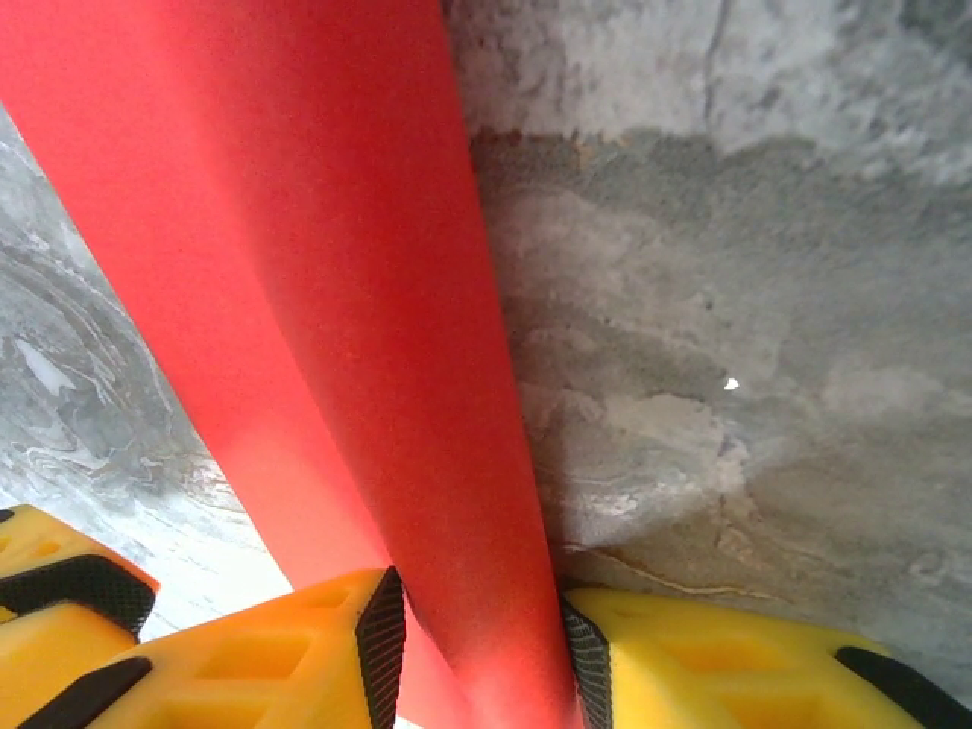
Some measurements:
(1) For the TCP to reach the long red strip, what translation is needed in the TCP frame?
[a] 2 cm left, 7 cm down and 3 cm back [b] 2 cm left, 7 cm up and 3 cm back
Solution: [b]
